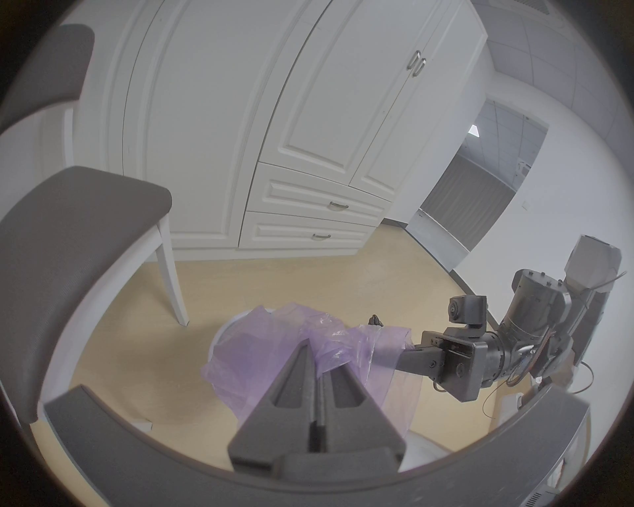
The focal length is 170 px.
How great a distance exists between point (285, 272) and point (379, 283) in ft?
2.052

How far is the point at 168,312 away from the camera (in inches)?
17.24

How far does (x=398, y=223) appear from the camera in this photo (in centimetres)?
233.8

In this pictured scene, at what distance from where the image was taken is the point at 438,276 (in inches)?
65.93

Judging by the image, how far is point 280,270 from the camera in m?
0.813

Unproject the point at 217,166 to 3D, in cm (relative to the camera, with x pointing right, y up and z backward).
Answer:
(-29.4, 25.8, -42.7)

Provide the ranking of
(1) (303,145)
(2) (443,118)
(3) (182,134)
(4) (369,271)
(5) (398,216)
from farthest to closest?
1. (5) (398,216)
2. (4) (369,271)
3. (2) (443,118)
4. (1) (303,145)
5. (3) (182,134)

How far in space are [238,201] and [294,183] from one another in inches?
8.19

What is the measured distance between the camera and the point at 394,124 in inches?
22.36

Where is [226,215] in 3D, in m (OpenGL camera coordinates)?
(-0.319, 0.138, -0.554)

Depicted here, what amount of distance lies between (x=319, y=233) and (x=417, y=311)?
2.752ft

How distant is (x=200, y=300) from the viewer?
20.73 inches

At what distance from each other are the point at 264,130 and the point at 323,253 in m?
0.714

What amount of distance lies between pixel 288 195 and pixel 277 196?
0.043 meters

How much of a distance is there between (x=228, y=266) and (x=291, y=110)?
0.633 m

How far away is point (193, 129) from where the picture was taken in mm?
323

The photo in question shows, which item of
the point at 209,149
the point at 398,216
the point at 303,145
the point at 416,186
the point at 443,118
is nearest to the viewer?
the point at 209,149

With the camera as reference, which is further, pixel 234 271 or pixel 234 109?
pixel 234 271

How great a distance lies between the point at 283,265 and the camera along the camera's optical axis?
844mm

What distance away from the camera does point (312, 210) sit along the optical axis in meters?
0.723

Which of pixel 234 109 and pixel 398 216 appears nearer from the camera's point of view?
pixel 234 109

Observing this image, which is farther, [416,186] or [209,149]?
[416,186]

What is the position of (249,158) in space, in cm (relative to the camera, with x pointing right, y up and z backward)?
(-20.5, 29.0, -45.6)
